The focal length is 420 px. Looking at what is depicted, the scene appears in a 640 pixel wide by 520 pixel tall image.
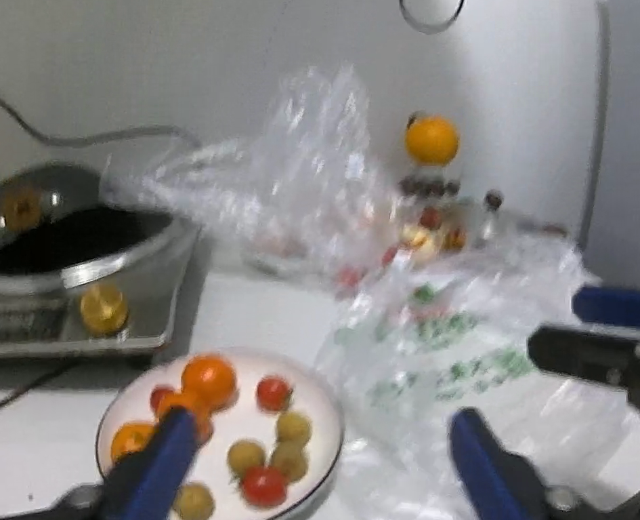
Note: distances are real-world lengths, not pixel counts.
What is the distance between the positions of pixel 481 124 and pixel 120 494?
3.031 feet

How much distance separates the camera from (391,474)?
256 mm

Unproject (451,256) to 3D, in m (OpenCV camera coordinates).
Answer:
(0.147, -0.006, 0.451)

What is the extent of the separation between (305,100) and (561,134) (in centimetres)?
73.6

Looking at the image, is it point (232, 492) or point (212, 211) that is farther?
point (212, 211)

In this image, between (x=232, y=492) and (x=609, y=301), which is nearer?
(x=609, y=301)

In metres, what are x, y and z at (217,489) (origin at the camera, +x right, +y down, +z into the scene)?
(-0.069, 0.152, 0.241)

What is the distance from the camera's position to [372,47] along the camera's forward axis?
722 mm

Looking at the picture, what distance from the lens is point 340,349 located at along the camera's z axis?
0.392m

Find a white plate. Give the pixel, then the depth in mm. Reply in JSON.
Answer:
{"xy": [322, 405], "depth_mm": 295}

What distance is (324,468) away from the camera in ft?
0.780

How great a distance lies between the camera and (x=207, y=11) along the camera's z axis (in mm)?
634

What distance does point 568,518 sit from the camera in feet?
0.192

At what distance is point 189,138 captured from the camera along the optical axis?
71.3cm

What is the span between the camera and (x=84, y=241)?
1.397 ft

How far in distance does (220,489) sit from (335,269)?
0.320 metres

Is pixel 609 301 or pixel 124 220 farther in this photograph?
pixel 124 220

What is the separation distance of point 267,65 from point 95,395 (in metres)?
0.614
